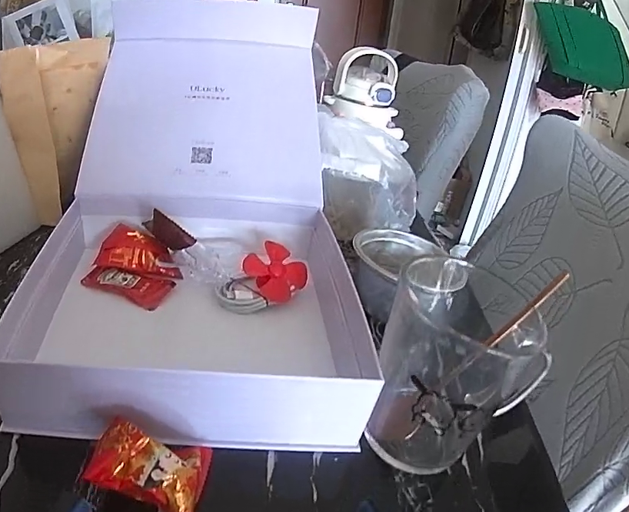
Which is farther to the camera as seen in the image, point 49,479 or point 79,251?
point 79,251

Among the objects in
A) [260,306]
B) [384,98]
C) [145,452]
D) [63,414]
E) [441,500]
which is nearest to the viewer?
[145,452]

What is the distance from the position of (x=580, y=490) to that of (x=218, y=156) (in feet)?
1.566

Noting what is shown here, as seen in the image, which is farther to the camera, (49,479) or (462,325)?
(462,325)

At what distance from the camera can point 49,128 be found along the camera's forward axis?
0.399m

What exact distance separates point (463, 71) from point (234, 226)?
0.630 meters

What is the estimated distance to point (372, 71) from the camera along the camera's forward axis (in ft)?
2.130

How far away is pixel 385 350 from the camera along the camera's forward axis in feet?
0.846

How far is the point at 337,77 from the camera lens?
652 millimetres

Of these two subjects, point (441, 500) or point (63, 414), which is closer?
point (63, 414)

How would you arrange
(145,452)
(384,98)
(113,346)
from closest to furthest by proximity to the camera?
(145,452) → (113,346) → (384,98)

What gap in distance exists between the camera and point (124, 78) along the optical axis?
0.457 m

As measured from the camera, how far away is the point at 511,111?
6.335ft

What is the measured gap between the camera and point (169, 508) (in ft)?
0.657

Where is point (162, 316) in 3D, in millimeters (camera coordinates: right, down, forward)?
(-116, 45, 346)

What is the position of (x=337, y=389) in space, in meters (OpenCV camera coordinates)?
(0.013, 0.071, 0.246)

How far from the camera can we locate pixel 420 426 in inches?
9.49

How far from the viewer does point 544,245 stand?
1.826 feet

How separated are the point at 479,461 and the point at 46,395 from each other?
0.915 ft

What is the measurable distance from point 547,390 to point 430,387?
12.56 inches

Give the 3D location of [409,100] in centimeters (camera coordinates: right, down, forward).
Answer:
(20.2, -32.6, 93.2)

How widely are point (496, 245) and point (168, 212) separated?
0.432 m

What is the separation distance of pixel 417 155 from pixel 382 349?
1.842 ft
